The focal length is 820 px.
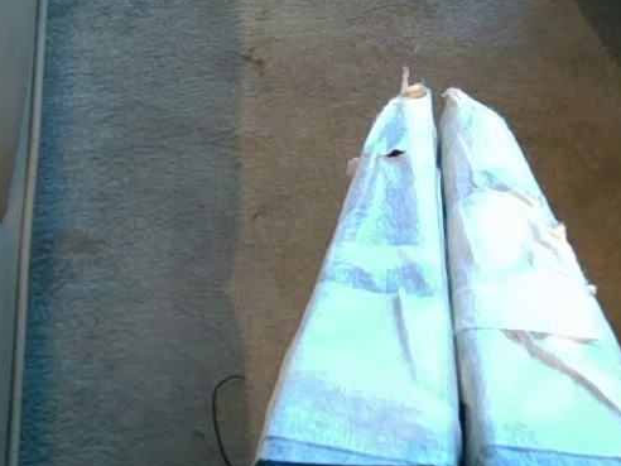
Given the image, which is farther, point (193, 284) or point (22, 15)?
point (193, 284)

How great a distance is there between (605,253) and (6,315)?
46.1cm

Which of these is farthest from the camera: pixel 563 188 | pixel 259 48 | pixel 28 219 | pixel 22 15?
pixel 259 48

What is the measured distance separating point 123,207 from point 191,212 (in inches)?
2.35

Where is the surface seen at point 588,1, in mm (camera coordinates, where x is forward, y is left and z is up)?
(727, -258, 214)

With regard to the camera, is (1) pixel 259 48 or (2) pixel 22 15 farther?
(1) pixel 259 48

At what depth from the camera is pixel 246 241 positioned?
2.297ft

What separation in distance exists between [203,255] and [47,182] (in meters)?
0.15

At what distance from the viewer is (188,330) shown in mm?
687

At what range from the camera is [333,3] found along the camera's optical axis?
2.445ft

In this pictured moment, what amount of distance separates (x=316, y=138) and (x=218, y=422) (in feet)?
0.82

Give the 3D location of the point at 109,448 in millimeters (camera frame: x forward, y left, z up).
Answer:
(670, 158, -169)

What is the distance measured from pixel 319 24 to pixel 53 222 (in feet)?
0.96

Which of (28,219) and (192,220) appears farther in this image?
(192,220)

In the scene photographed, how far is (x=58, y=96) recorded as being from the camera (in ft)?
2.44

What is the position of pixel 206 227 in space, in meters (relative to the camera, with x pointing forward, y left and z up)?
(0.706, 0.088, 0.005)

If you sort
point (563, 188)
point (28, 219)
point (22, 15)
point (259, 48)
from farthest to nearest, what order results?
point (259, 48)
point (563, 188)
point (28, 219)
point (22, 15)

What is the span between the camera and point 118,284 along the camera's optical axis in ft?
2.29

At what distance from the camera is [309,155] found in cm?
71.4

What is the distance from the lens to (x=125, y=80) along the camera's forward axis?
2.437 ft

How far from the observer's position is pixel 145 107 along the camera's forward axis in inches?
28.93

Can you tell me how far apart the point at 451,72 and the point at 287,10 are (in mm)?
164

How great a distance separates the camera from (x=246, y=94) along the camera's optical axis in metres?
0.73
